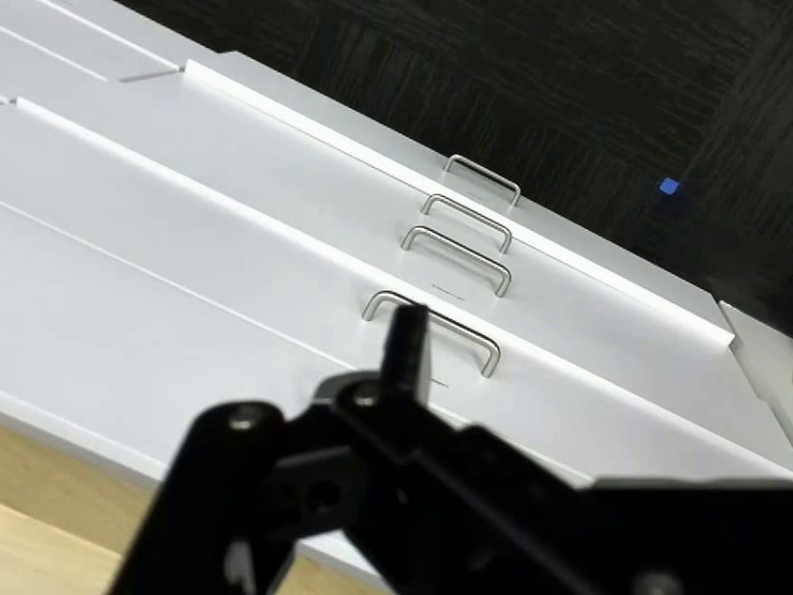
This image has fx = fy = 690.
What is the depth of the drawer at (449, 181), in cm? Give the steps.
Actual span ≈ 76.9 cm
Edges: (208, 60), (728, 323)
Span in the image = √((728 - 208)² + (323 - 60)²) = 583 px
Distance = focal length × actual span / span in the image = 690 × 76.9 / 583 = 91.0 cm
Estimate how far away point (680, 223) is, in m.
1.131
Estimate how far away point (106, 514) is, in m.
0.288
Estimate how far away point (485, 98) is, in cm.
108.6
